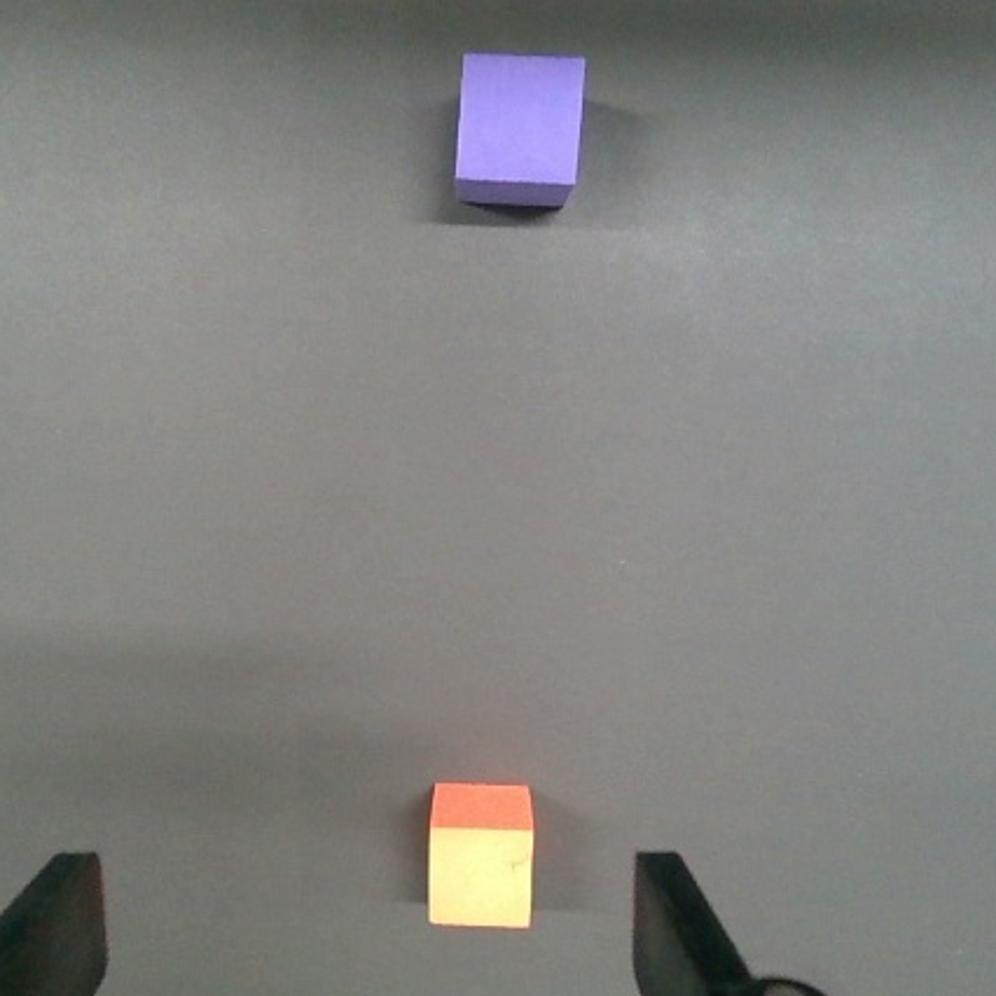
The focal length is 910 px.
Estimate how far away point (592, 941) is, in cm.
59.1
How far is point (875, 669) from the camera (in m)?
0.543
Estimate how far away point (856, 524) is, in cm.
52.8
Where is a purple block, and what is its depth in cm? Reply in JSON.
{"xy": [522, 99], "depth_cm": 44.8}
